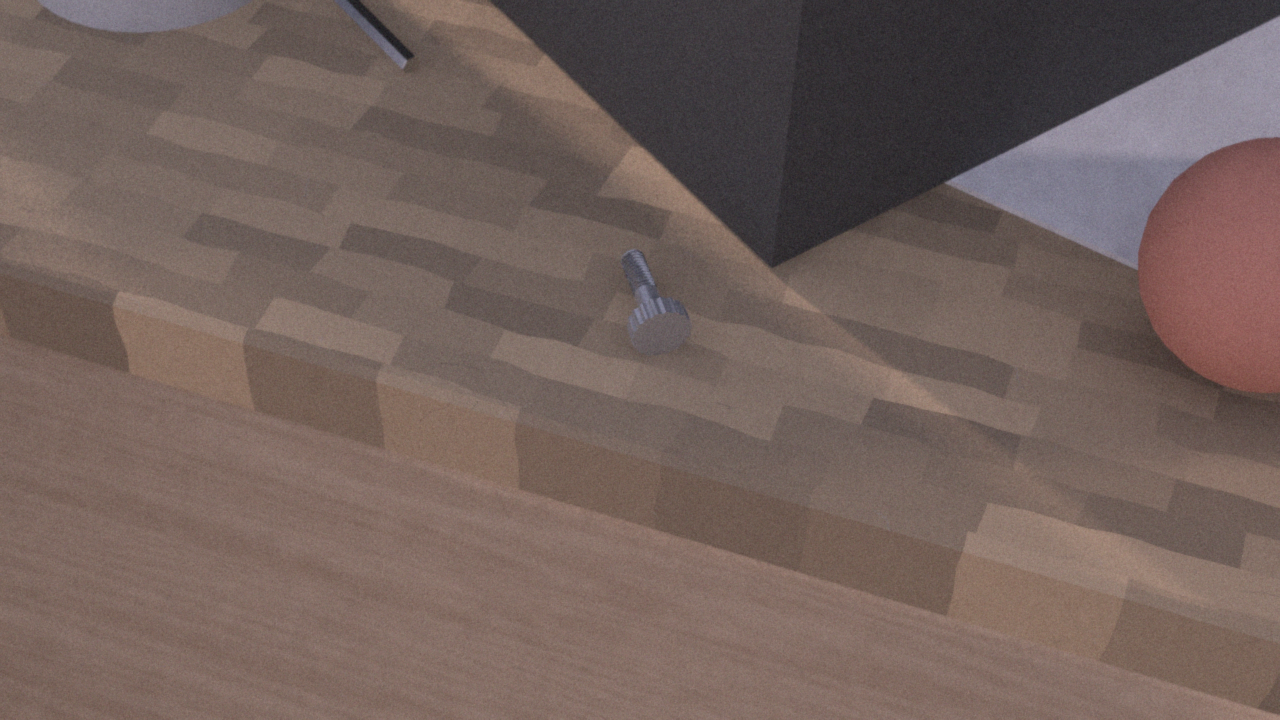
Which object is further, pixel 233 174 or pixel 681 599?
pixel 681 599

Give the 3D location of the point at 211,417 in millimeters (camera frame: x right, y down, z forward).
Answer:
(-296, 40, 1228)

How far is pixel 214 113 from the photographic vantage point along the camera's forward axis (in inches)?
18.39

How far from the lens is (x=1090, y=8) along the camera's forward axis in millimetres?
443

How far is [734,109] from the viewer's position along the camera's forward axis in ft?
1.361

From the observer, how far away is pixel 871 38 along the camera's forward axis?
39.6 cm

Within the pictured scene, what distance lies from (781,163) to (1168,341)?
0.095 metres

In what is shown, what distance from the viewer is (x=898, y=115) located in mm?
422

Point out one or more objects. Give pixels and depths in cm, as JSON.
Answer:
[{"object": "bolt", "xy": [653, 312], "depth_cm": 40.4}]

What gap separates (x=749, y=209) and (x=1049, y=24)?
88 millimetres

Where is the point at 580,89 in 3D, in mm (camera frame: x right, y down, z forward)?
(-16, -73, 478)

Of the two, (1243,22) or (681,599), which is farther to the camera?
(681,599)

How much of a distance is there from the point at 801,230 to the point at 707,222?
27mm

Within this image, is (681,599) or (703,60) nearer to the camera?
(703,60)

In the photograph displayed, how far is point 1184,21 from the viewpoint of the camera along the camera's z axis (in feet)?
1.559

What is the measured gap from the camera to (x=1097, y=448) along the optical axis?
1.307ft

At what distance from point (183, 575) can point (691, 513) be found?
2.631 feet

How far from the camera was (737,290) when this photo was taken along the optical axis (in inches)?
16.88
